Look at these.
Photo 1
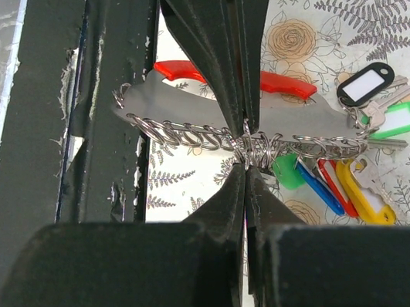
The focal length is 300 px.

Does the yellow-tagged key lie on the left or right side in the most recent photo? right
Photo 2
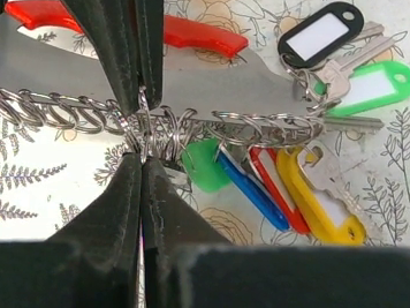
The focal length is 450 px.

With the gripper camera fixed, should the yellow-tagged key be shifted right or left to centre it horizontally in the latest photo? left
